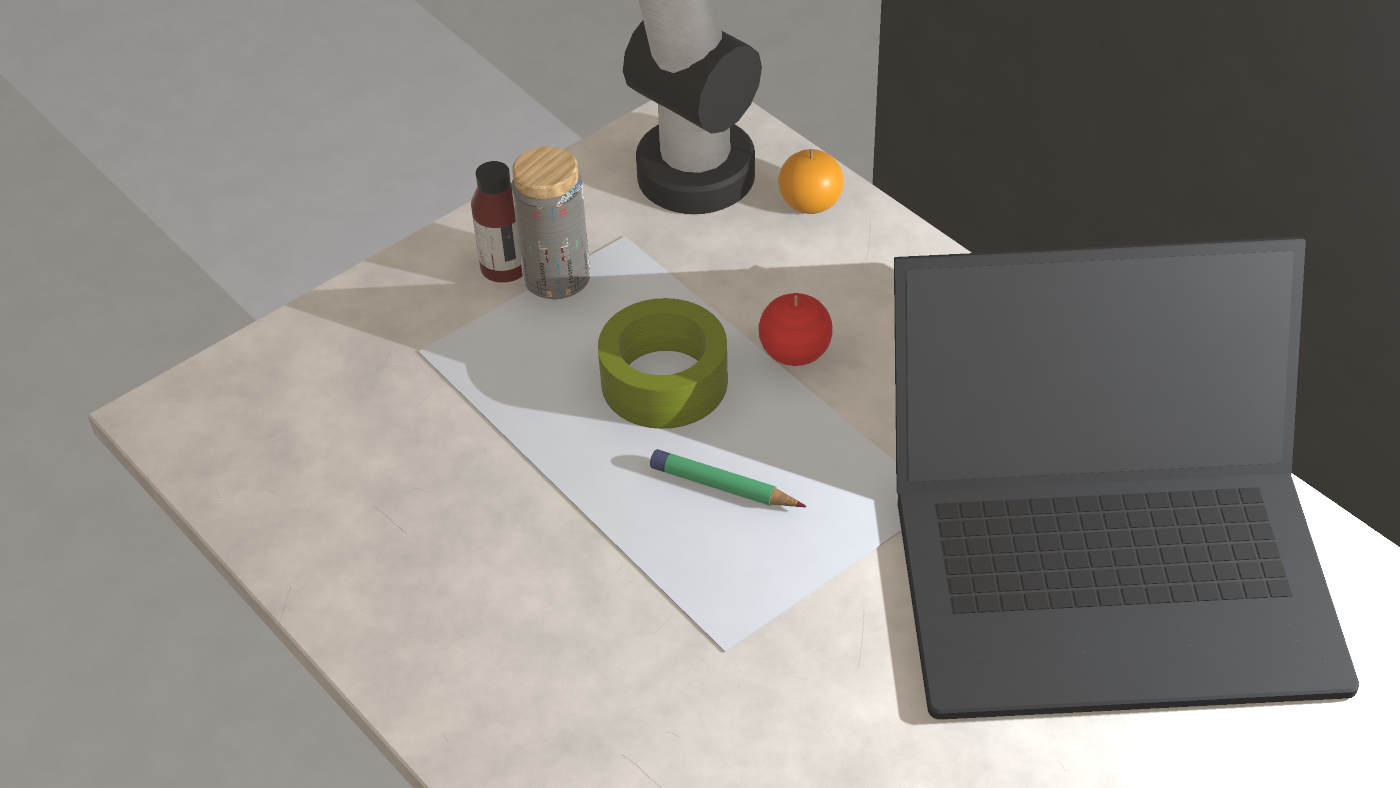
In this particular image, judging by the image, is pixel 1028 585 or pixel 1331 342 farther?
pixel 1331 342

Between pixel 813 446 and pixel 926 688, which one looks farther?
pixel 813 446

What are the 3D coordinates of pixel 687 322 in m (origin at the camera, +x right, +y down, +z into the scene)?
(-0.011, -0.062, 1.730)

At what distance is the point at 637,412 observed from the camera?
169.3 cm

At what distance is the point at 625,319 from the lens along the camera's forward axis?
172.5cm

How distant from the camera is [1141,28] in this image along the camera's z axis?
6.267 ft

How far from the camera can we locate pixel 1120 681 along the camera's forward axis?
58.95 inches

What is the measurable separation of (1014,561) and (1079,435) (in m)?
0.12

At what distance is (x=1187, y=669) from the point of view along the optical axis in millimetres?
1503

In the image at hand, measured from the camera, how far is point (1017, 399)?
1605 mm

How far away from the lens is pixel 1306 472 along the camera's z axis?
80.69 inches

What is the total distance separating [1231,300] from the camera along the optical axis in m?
1.58

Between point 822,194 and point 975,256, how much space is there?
12.34 inches

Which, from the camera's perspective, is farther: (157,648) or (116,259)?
(116,259)

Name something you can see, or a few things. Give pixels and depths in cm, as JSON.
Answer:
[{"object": "laptop", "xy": [1108, 480], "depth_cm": 163.1}, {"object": "bottle", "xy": [496, 223], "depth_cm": 178.0}]

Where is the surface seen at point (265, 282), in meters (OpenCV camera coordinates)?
(-0.607, -0.156, 2.781)

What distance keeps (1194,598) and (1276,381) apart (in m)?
0.20

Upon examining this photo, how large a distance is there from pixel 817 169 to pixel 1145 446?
42.2 centimetres
